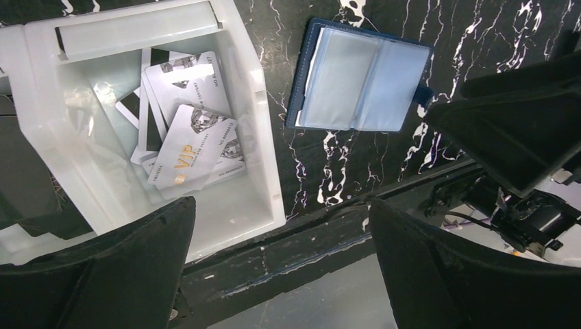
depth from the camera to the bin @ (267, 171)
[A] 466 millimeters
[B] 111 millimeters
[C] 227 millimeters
[C]
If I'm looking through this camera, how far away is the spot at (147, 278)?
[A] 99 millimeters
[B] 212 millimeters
[A]
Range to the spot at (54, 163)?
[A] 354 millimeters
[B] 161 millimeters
[B]
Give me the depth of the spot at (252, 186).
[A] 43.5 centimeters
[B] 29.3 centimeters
[B]
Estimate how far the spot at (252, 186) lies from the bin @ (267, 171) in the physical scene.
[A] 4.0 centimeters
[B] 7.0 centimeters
[B]
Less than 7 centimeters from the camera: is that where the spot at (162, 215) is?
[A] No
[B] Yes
[A]
